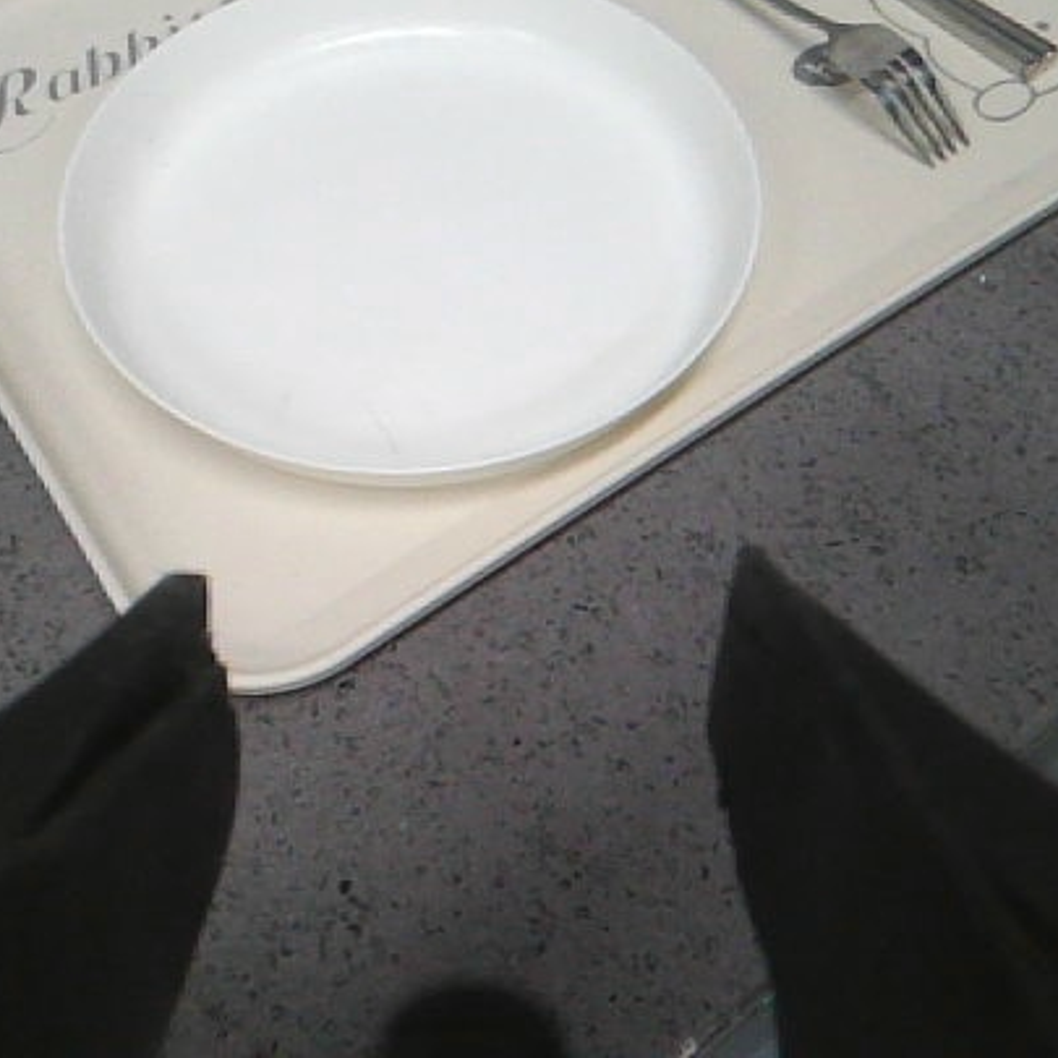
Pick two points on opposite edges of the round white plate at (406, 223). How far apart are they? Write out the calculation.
Real size ≈ 18.1 cm
Opposite edges: (61, 223), (758, 223)
Size in pixels = 758 − 61 = 697 px
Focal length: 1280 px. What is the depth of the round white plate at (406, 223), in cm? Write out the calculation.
Distance = focal length × real size ÷ size in pixels = 1280 × 18.1 ÷ 697 = 33.2 cm
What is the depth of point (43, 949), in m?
0.08
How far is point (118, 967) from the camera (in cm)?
8.9
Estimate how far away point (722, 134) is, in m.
0.35
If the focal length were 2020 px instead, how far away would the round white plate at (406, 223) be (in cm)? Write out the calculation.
Distance = focal length × real size ÷ size in pixels = 2020 × 18.1 ÷ 697 = 52.5 cm
